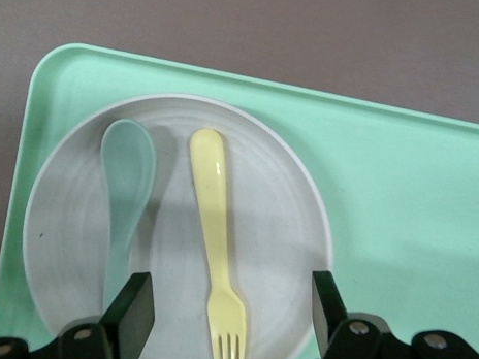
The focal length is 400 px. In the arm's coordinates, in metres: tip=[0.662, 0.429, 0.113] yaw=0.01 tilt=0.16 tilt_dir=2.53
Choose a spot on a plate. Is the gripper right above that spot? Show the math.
Plate: at (280, 240)
Going straight down, the gripper lands at: (261, 230)
Error right in the image ≈ 0.012 m
Error up in the image ≈ -0.007 m
Image right, in the arm's axes = (cos(yaw), sin(yaw)) = (cos(0.01), sin(0.01)) = (1.000, 0.010)
Image up, in the arm's axes = (-sin(yaw), cos(yaw)) = (-0.010, 1.000)
Move = error right × image right + error up × image up = 0.012 × (1.000, 0.010) + (-0.007) × (-0.010, 1.000) = (0.012, -0.007) m
New position = tip + move = (0.662, 0.429) + (0.012, -0.007) = (0.674, 0.422) m
Distance to move = √(0.012² + (-0.007)²) = 0.014 m
Lined up (within 0.02 m)? 0.014 < 0.02, so yes
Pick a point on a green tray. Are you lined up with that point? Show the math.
Green tray: at (458, 217)
Going straight down, the gripper lands at: (261, 230)
Error right in the image ≈ 0.125 m
Error up in the image ≈ 0.010 m
Image right, in the arm's axes = (cos(yaw), sin(yaw)) = (cos(0.01), sin(0.01)) = (1.000, 0.010)
Image up, in the arm's axes = (-sin(yaw), cos(yaw)) = (-0.010, 1.000)
Move = error right × image right + error up × image up = 0.125 × (1.000, 0.010) + 0.010 × (-0.010, 1.000) = (0.125, 0.011) m
New position = tip + move = (0.662, 0.429) + (0.125, 0.011) = (0.787, 0.440) m
Distance to move = √(0.125² + 0.011²) = 0.125 m
Lined up (within 0.02 m)? 0.125 ≥ 0.02, so no
